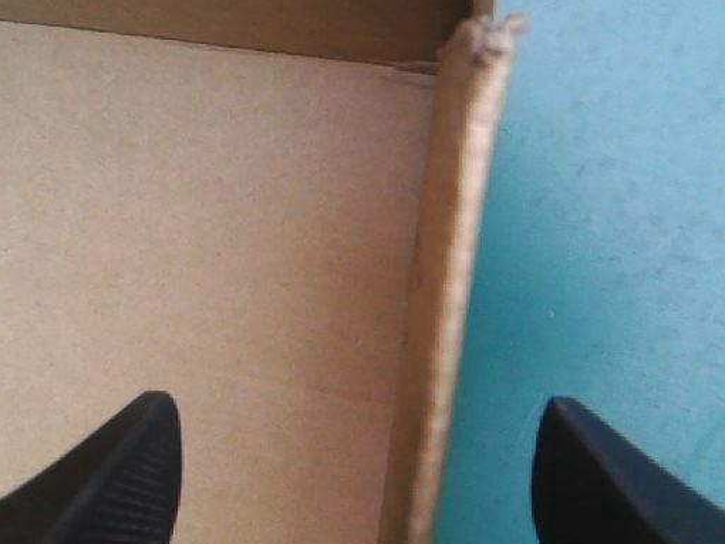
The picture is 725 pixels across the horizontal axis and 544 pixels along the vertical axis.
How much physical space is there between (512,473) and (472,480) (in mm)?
11

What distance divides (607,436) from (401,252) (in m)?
0.097

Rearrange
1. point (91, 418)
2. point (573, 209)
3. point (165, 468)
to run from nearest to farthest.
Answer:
point (165, 468)
point (573, 209)
point (91, 418)

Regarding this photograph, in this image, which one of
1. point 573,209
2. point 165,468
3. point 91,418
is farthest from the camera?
point 91,418

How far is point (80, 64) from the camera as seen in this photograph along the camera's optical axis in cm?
20.1

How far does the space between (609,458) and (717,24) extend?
12.7 centimetres

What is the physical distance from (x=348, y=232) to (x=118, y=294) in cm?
7.2

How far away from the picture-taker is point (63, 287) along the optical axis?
0.210 m

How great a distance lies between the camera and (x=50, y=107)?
20.4 centimetres

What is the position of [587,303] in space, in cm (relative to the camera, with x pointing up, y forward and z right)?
(-0.8, 18.8, 5.9)

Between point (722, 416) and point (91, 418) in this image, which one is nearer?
point (722, 416)

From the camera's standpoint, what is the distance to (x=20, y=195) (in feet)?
0.684

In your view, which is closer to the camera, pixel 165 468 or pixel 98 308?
pixel 165 468

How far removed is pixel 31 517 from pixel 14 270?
0.151 metres

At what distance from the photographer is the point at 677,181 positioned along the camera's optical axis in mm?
180

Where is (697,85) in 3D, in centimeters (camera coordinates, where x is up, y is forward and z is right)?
(4.6, 17.7, 8.3)

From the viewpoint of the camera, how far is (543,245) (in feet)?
0.615

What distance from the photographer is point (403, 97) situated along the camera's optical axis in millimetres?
188

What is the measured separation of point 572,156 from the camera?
0.183 metres

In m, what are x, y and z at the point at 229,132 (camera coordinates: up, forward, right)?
(0.039, 0.197, -0.037)

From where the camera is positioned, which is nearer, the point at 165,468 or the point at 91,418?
the point at 165,468

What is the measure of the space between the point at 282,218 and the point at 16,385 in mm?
100

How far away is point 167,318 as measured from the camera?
206 millimetres
